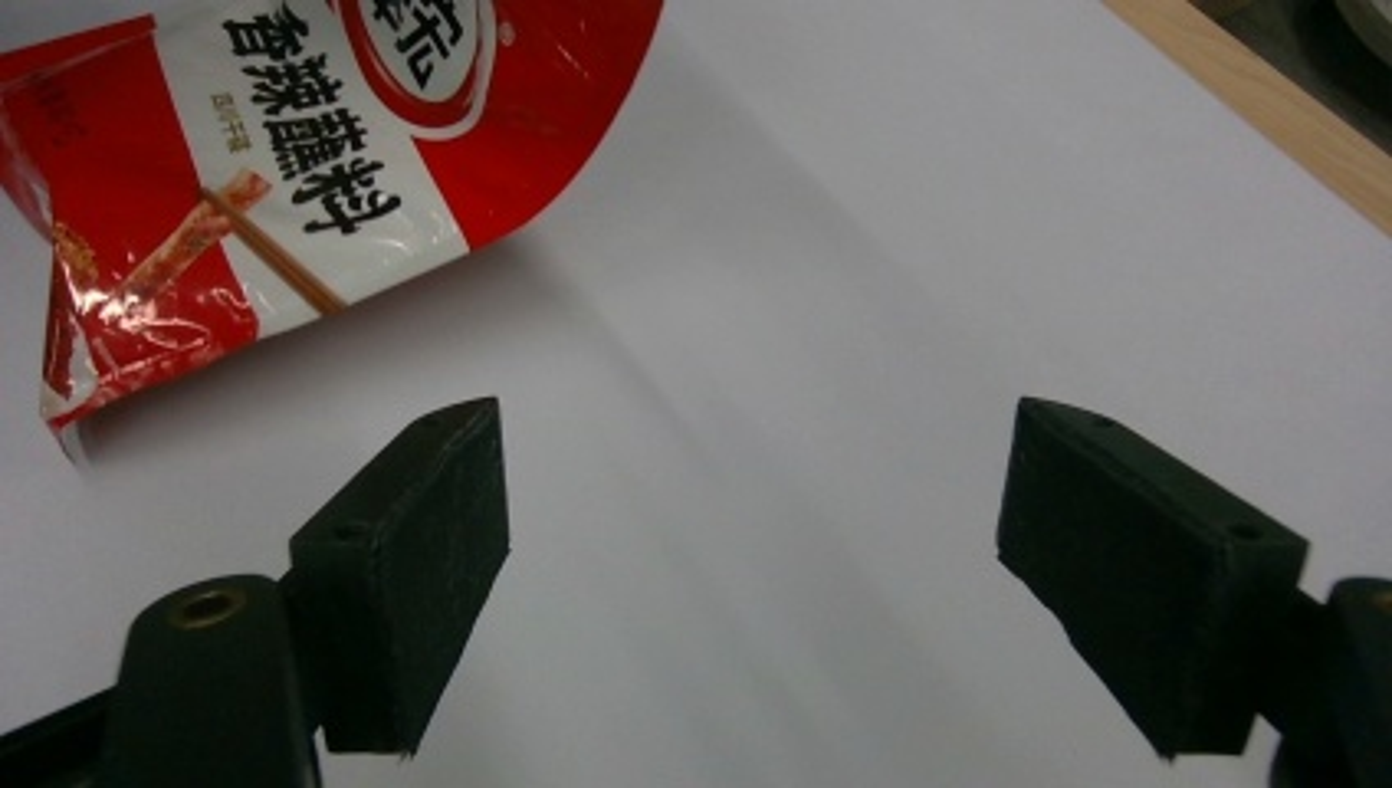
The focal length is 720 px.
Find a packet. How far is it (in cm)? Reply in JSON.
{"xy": [267, 152], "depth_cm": 20.7}
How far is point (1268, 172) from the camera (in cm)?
30.1
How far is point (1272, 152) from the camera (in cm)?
30.8
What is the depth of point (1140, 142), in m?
0.30
